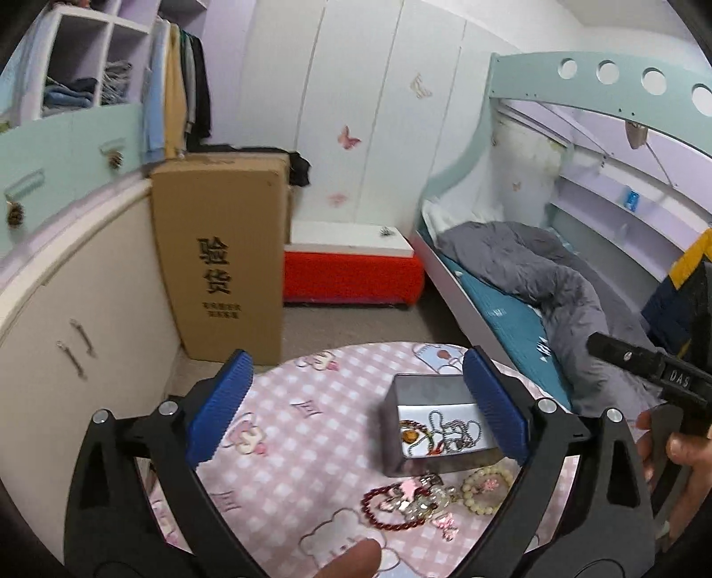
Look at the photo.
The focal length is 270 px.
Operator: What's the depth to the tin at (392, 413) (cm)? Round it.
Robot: 24
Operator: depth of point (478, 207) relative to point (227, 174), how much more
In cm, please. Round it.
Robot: 100
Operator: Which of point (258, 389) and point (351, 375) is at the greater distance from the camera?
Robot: point (351, 375)
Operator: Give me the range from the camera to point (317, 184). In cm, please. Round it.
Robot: 144
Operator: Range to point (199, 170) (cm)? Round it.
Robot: 65
